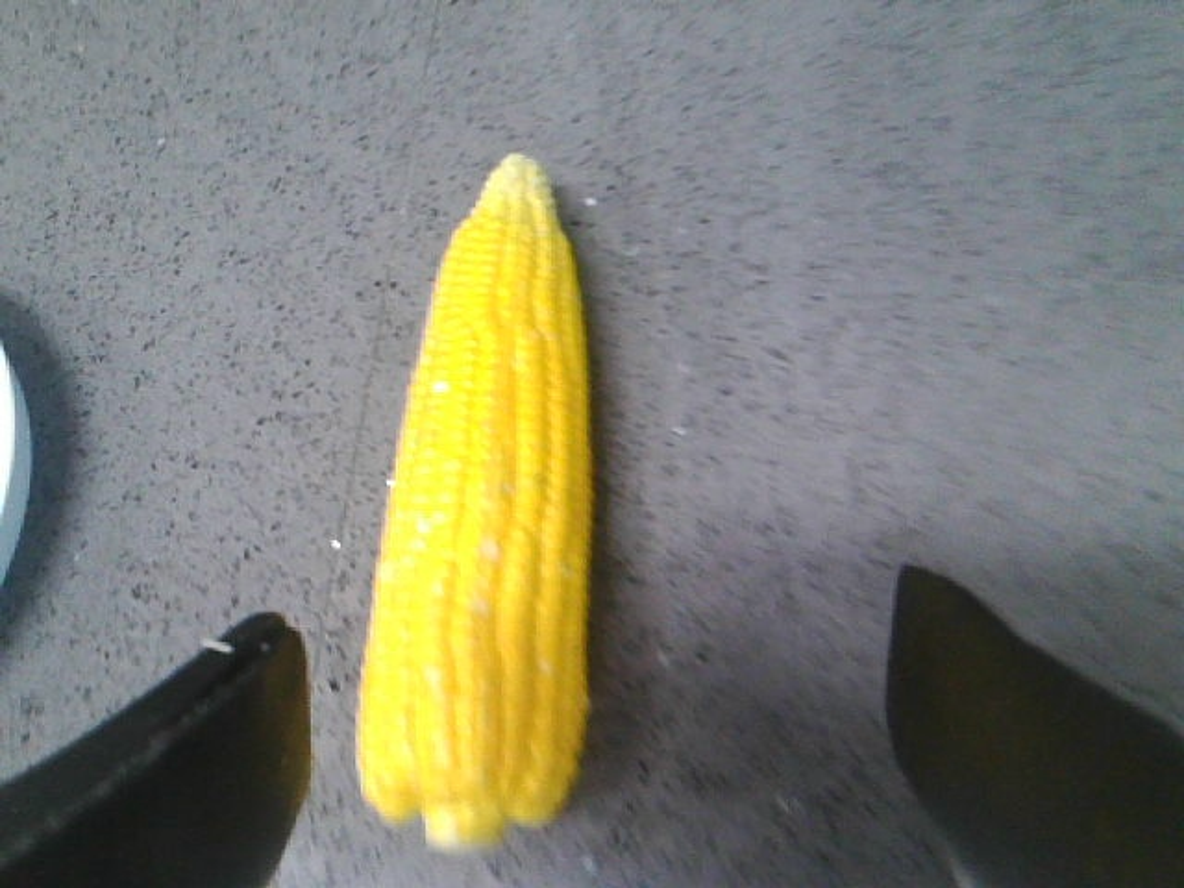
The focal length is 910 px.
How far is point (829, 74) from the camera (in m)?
0.310
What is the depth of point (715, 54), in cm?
32.0
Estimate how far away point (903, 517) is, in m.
0.243
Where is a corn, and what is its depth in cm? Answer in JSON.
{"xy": [474, 685], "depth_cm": 19.1}
